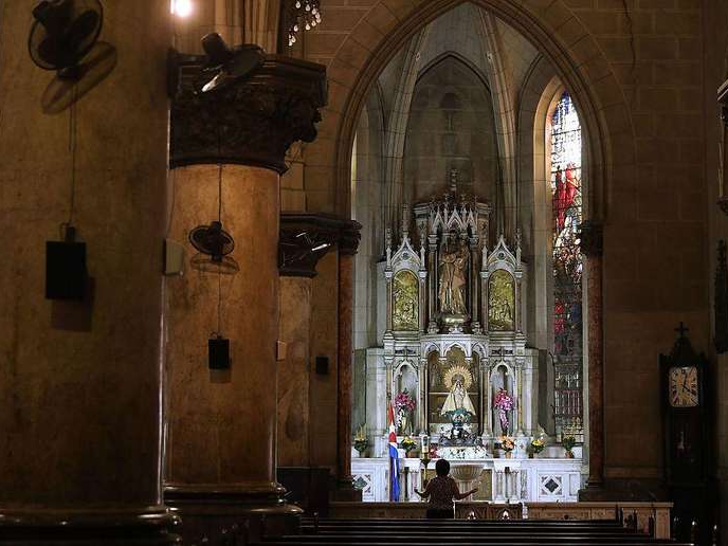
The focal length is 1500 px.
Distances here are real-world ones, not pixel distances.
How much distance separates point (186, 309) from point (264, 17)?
288 cm

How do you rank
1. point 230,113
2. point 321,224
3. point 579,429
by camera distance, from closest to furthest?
point 230,113 < point 321,224 < point 579,429

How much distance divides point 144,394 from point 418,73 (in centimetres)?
2624

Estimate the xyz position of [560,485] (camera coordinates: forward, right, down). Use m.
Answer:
(30.04, 3.92, 4.24)

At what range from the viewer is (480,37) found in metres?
31.9

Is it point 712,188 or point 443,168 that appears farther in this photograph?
point 443,168

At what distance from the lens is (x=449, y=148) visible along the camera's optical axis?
3321cm

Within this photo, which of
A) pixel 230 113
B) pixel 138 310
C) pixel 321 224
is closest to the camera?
pixel 138 310

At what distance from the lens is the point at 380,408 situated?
31202 millimetres

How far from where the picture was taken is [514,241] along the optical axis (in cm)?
3181

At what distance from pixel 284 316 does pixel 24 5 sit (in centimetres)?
1520

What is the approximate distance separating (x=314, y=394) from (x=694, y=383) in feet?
18.9

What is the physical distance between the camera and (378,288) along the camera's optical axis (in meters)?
32.2

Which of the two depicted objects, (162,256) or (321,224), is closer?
(162,256)

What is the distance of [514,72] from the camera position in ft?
105

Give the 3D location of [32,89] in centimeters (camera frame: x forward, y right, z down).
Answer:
(723, -159, -88)

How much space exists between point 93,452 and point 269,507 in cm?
617

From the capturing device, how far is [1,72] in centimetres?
733

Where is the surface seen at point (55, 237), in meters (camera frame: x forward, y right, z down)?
(7.12, -1.46, -0.17)

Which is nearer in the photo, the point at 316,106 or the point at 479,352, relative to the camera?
the point at 316,106

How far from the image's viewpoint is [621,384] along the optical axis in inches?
900

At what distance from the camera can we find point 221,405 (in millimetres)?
13062

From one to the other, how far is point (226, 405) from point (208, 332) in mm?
658
